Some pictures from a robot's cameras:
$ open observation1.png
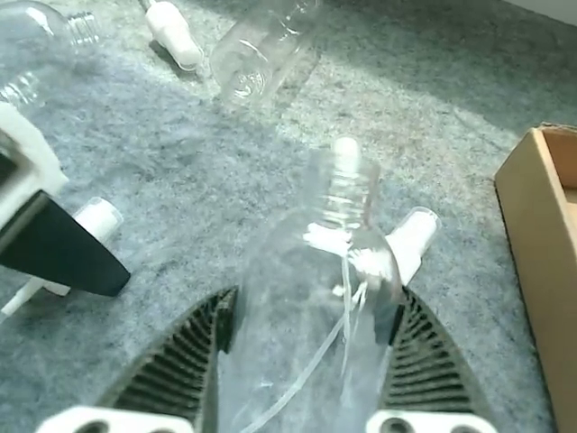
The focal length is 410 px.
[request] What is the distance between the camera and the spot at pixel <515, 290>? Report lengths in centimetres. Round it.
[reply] 21
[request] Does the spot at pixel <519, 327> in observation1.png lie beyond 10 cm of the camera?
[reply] yes
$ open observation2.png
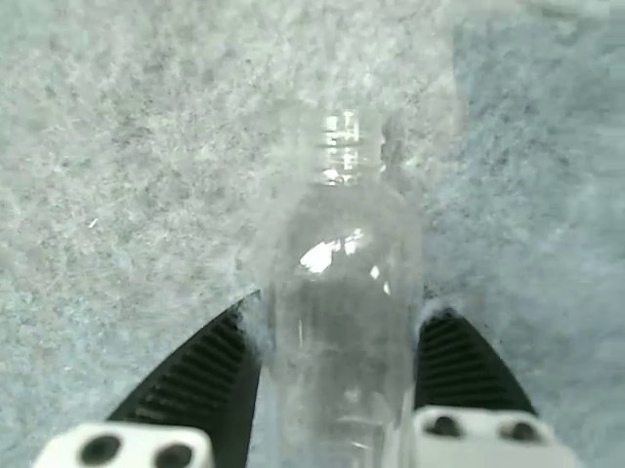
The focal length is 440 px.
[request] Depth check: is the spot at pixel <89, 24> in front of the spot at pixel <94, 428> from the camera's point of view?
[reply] no
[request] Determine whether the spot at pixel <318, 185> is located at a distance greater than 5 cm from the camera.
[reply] yes
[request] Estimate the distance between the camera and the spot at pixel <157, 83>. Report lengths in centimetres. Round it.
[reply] 11
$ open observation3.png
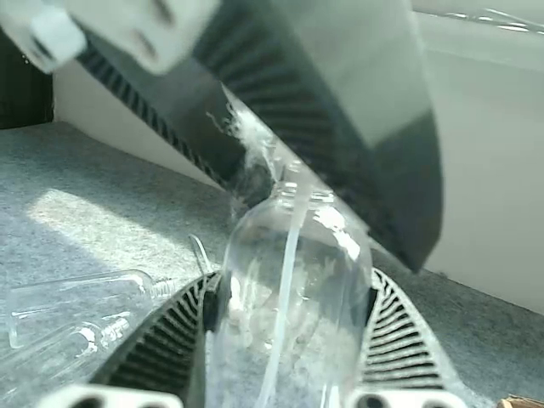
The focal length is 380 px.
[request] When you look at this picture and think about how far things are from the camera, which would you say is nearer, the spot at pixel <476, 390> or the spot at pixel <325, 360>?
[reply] spot at pixel <325, 360>
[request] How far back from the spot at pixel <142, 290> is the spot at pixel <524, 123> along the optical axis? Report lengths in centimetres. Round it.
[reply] 5
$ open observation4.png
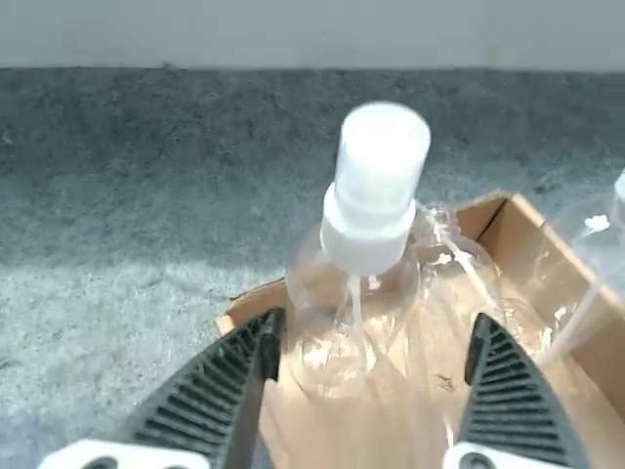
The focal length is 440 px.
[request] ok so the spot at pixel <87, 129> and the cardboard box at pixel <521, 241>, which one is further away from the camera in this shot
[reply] spot at pixel <87, 129>
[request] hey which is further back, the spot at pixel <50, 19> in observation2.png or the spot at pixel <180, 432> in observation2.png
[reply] spot at pixel <50, 19> in observation2.png
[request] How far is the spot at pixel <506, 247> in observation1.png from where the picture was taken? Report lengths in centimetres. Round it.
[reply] 22
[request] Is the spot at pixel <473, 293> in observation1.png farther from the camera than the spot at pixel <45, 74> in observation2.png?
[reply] yes
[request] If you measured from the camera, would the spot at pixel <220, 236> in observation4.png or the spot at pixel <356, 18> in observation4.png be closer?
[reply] spot at pixel <220, 236> in observation4.png
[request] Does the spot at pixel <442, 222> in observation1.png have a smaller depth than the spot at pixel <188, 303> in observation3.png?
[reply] no
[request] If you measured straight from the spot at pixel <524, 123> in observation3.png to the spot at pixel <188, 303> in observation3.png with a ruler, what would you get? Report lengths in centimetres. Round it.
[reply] 41
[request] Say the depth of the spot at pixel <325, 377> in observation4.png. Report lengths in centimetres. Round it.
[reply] 20
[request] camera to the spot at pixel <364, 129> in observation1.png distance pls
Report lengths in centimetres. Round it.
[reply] 25
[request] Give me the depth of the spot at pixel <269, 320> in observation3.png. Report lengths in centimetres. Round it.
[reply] 10
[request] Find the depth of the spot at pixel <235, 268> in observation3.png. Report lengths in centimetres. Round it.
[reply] 11
